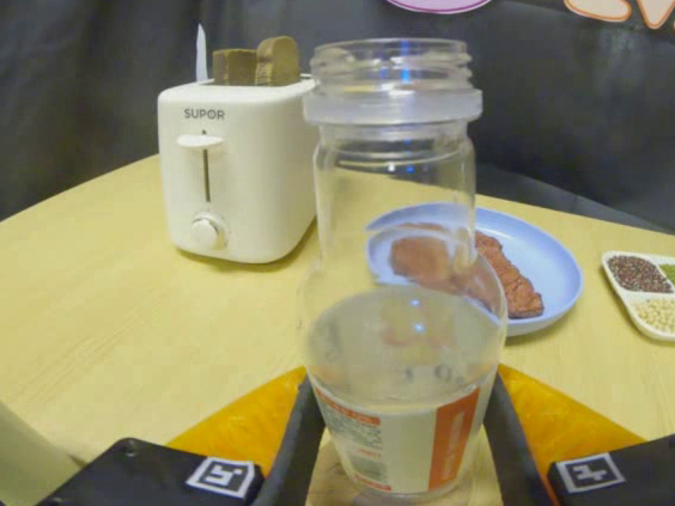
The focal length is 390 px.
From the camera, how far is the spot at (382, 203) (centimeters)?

About 8.6 centimeters from the camera.

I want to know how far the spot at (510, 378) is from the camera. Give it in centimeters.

It's 12.6 centimeters away.

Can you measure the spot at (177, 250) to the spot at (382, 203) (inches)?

Looks like 13.7 inches.

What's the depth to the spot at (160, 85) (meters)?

It's about 0.706 meters away.

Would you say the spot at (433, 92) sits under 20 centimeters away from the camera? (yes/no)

Yes

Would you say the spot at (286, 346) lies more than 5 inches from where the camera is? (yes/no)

Yes

